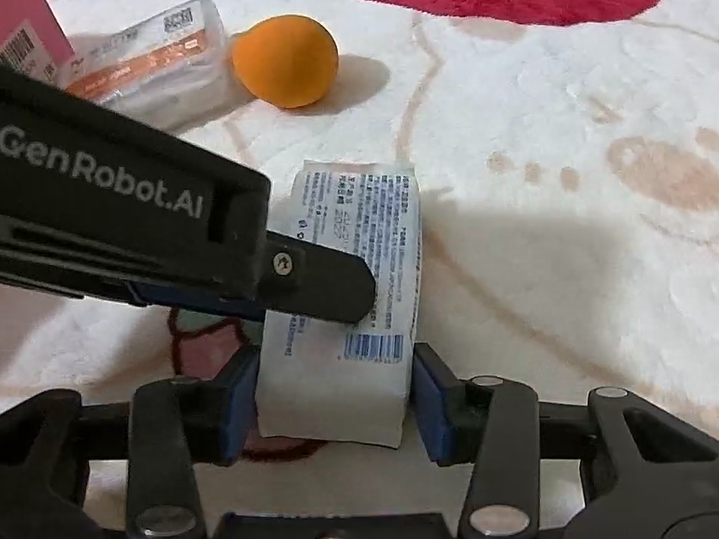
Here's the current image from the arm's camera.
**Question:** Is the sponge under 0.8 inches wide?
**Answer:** No.

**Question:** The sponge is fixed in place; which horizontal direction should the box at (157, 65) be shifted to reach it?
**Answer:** Right.

